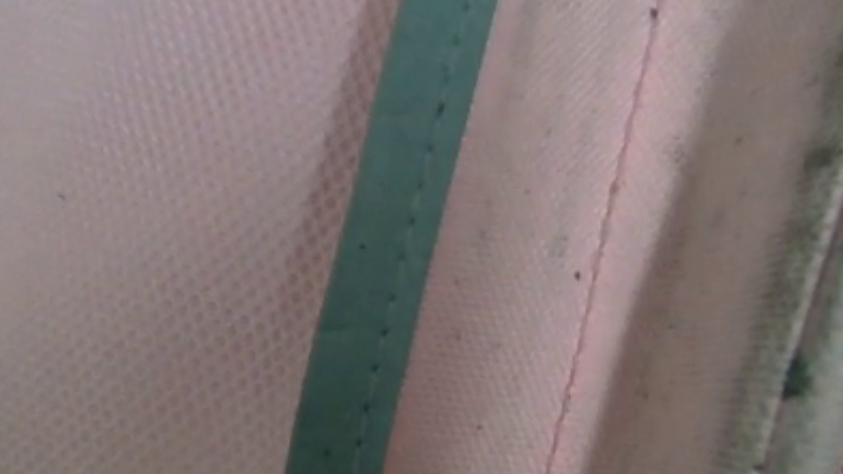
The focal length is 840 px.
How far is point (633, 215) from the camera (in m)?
0.091
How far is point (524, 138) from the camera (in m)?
0.096
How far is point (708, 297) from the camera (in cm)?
8.1
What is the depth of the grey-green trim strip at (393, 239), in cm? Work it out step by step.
True size ≈ 1.0 cm
Opposite edges: (344, 226), (431, 249)
Size in pixels = √((431 − 344)² + (249 − 226)²) = 90 px
Distance from the camera = focal length × true size ÷ size in pixels = 840 × 1.0 ÷ 90 = 9.3 cm
